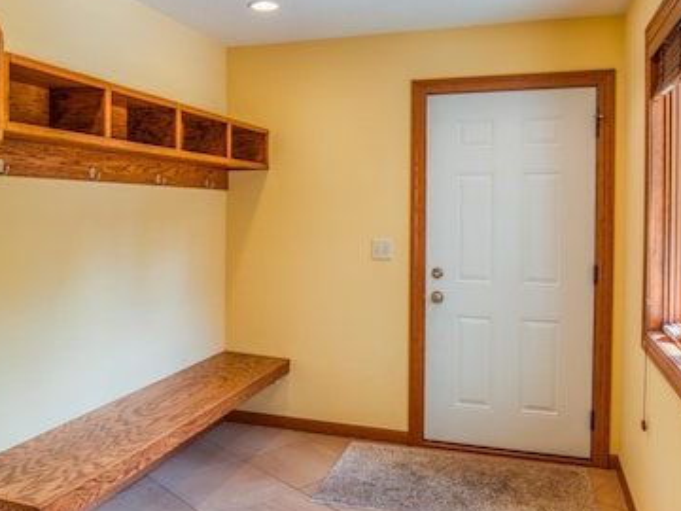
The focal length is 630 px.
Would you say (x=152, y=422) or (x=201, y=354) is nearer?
(x=152, y=422)

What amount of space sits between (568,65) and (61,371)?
9.54 ft

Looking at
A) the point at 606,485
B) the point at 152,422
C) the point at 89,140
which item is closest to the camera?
the point at 89,140

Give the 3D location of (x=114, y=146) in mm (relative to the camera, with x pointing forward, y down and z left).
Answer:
(2391, -422, 877)

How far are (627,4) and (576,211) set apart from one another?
1053 mm

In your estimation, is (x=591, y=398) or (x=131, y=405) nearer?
(x=131, y=405)

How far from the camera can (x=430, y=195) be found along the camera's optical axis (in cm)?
363

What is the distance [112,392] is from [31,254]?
33.0 inches

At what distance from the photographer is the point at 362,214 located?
147 inches

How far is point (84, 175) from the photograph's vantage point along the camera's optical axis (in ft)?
8.84

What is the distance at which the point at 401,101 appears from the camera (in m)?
3.62

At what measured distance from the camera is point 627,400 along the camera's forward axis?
3.21 metres

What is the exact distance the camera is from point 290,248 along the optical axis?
3888 millimetres

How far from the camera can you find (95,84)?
2292 mm

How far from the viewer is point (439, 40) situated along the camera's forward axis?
3549 millimetres

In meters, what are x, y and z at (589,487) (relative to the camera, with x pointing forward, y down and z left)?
(3.23, 1.13, -1.21)

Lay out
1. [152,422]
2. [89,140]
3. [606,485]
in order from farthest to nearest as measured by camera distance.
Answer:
[606,485] > [152,422] > [89,140]

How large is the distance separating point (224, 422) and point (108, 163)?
1.94 metres

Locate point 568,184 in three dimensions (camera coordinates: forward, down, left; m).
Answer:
(3.42, -0.38, -1.21)

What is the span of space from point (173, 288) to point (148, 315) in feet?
0.87

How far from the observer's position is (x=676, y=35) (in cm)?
222

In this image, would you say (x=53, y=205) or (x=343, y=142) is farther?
(x=343, y=142)

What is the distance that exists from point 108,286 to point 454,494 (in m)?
1.92
